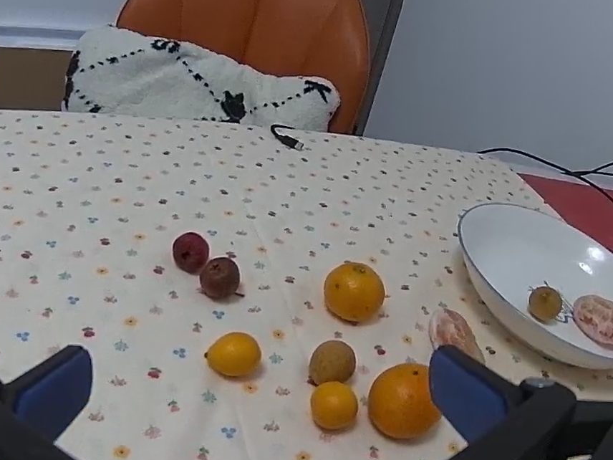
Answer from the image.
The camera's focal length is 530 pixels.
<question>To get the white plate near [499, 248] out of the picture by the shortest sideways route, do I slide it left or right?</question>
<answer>Right.</answer>
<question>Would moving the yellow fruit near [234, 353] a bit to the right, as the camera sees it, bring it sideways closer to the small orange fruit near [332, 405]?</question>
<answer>Yes.</answer>
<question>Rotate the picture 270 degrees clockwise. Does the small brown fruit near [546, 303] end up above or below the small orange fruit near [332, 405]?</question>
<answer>Above.</answer>
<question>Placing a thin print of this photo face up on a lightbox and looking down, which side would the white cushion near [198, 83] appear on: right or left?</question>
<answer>Left.</answer>
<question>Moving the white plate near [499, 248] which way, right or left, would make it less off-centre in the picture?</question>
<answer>Left.</answer>
